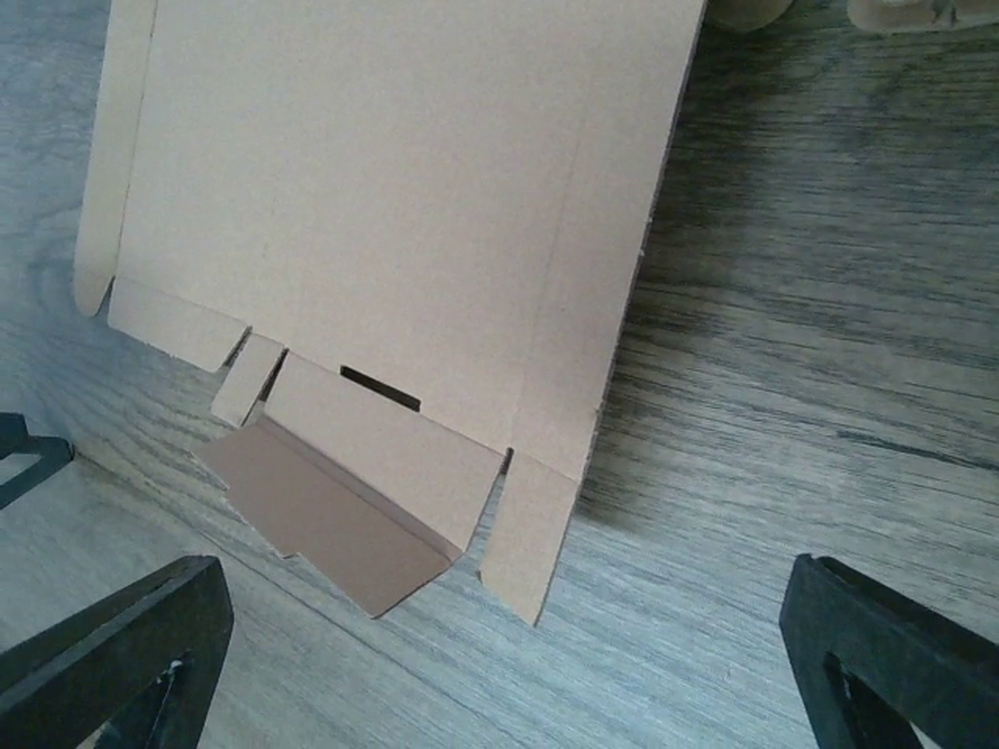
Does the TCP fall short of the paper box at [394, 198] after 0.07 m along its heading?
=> Yes
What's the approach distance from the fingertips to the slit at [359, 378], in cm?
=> Still 13.2 cm.
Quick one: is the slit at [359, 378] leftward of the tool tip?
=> Yes
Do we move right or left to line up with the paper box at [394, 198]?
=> Should be left.
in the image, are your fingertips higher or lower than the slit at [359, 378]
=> In the image, the fingertips appear lower than the slit at [359, 378].
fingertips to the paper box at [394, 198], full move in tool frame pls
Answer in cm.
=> It's 4.1 cm to the left, 3.5 cm up and 15.9 cm forward in the gripper's frame.
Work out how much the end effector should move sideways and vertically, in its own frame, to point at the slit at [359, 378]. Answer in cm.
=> The alignment correction needed for the slit at [359, 378] in the gripper's own frame is 5.4 cm to the left and 2.6 cm down.
